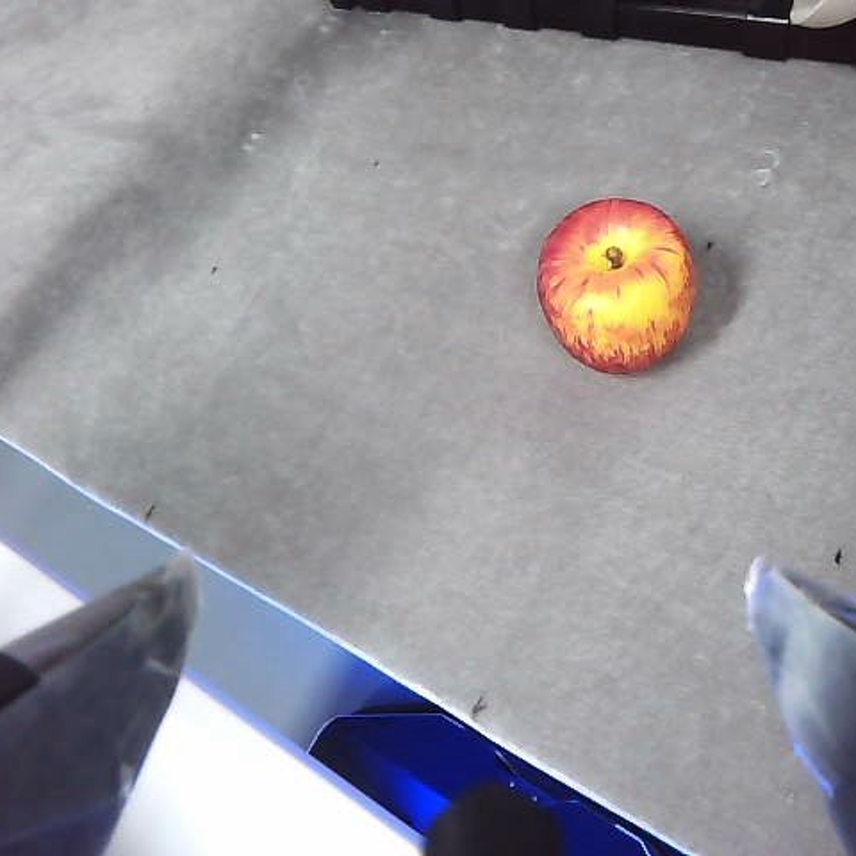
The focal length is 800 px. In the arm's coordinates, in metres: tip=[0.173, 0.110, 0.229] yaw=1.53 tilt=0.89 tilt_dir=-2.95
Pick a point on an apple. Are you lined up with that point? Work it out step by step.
Apple: pixel (614, 268)
Going straight down, the gripper lands at: (626, 741)
Error right in the image ≈ 0.016 m
Error up in the image ≈ 0.185 m
Image right, in the arm's axes = (cos(yaw), sin(yaw)) = (cos(1.53), sin(1.53)) = (0.041, 0.999)
Image up, in the arm's axes = (-sin(yaw), cos(yaw)) = (-0.999, 0.041)
Move = error right × image right + error up × image up = 0.016 × (0.041, 0.999) + 0.185 × (-0.999, 0.041) = (-0.184, 0.024) m
Target = tip + move = (0.173, 0.110) + (-0.184, 0.024) = (-0.011, 0.134) m
Distance to move = √((-0.184)² + 0.024²) = 0.186 m
Lined up (within 0.02 m)? 0.186 ≥ 0.02, so no
